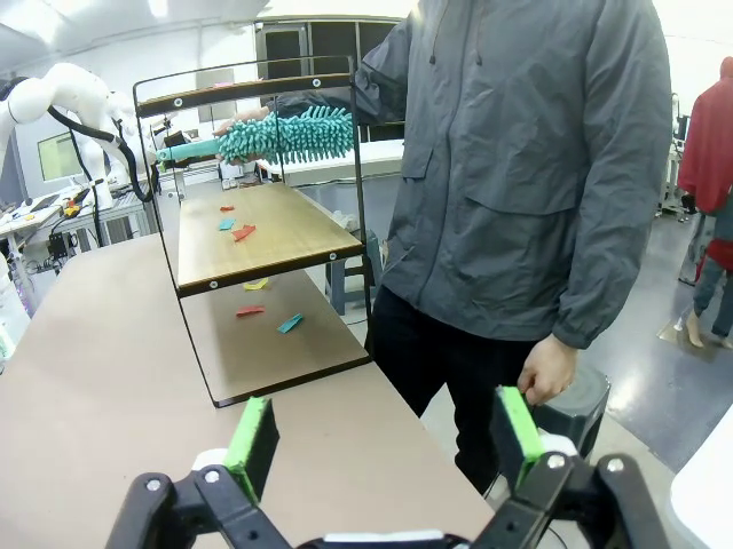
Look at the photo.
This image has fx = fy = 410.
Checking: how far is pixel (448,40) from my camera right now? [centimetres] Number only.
48.8
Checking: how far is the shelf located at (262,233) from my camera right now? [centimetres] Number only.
50.1
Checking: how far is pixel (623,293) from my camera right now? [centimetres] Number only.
39.5
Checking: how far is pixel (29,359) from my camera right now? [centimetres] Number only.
53.5
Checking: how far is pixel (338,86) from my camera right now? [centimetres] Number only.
37.0
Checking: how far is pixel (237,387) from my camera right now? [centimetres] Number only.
48.7
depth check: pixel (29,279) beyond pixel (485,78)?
Yes
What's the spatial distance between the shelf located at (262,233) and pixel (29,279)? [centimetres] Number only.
222.7
